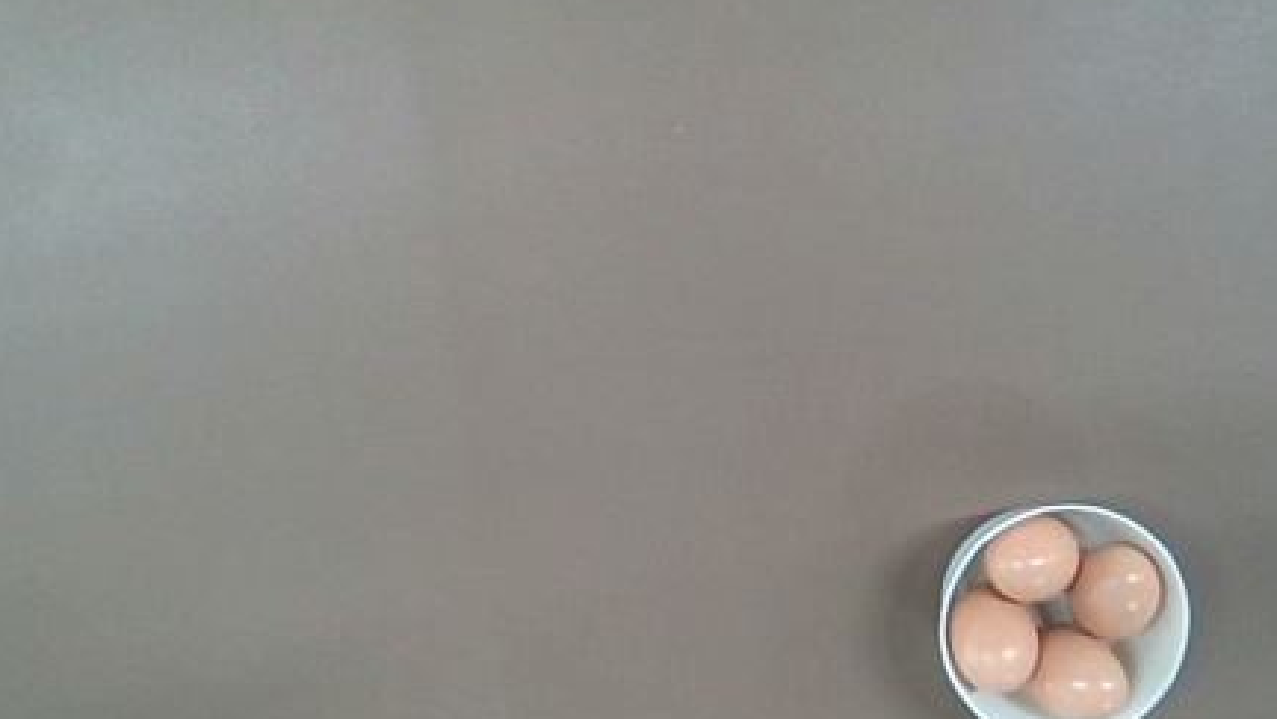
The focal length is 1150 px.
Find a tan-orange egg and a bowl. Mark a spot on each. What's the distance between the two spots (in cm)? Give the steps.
Tan-orange egg: at (1077, 684), depth: about 52.6 cm
Bowl: at (1151, 655), depth: about 54.2 cm
Gap across the image: about 4.2 cm
Depth gap = 54.2 - 52.6 = 1.6 cm
Distance = sqrt(gap across the image^2 + depth gap^2) = sqrt(4.2^2 + 1.6^2) = 4.5 cm
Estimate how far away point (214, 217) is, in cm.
56.5
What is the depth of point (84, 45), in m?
0.556
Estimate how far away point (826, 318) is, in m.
0.566
